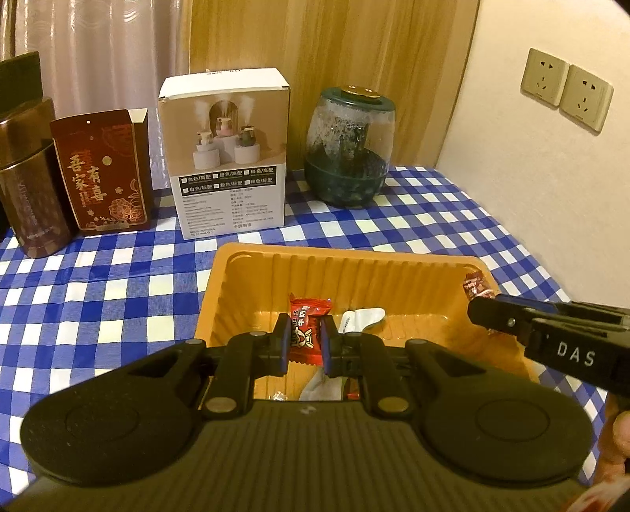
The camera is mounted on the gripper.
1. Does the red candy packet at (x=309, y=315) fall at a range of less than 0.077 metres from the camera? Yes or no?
No.
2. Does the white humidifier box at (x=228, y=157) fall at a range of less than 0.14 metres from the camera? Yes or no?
No.
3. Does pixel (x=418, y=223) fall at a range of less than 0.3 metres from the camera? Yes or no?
No.
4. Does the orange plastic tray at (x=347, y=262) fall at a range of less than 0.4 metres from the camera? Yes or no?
Yes.
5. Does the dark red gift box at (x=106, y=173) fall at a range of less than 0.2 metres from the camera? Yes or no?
No.
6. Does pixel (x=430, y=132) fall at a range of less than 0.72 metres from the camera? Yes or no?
Yes.
